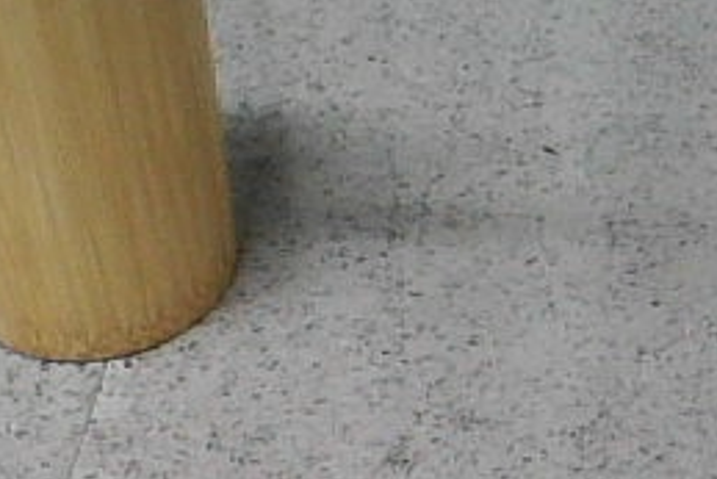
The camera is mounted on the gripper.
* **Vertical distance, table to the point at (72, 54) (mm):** 103
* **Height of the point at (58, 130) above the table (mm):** 82
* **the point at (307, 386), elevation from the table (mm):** 0
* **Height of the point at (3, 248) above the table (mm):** 44
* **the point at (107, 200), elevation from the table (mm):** 58
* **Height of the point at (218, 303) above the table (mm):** 0
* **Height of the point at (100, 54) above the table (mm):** 100
